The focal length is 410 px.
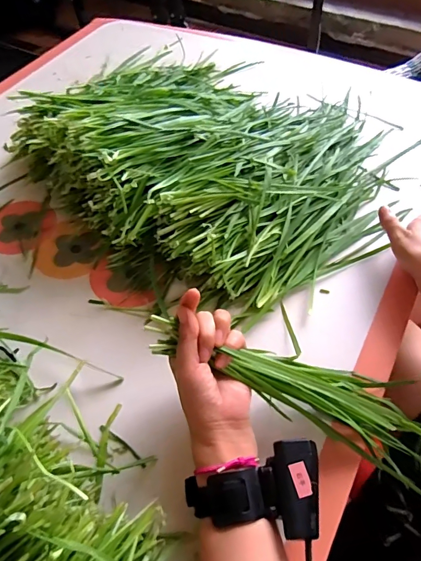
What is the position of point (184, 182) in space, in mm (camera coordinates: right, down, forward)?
(-29, -110, 463)

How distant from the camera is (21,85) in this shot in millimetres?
773

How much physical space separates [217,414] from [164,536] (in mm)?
104

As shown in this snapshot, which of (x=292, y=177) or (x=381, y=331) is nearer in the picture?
(x=381, y=331)

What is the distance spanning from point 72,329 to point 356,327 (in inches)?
12.12

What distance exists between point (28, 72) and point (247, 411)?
80.0cm

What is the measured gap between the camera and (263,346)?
0.431 metres

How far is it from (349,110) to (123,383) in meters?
0.560

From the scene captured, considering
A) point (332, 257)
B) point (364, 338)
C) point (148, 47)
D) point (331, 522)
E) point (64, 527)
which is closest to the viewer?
point (64, 527)

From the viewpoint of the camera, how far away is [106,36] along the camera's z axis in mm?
870

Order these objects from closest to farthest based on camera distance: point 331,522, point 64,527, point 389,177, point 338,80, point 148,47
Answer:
point 64,527, point 331,522, point 389,177, point 338,80, point 148,47

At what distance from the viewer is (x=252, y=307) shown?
1.468 feet

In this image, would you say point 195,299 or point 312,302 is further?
point 312,302

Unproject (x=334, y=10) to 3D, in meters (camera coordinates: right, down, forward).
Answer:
(0.724, -1.574, 2.398)

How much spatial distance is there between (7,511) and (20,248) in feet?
1.126

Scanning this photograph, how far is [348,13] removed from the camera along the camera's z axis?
7.794 feet

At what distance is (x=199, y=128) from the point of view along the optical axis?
529 millimetres

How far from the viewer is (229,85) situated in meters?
0.734

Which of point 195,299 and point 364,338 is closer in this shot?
point 195,299

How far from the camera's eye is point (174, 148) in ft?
1.703

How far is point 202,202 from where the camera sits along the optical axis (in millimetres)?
459

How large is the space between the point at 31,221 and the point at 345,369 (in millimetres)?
439

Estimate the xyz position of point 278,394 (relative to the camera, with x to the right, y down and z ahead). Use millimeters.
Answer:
(62, 103, 365)
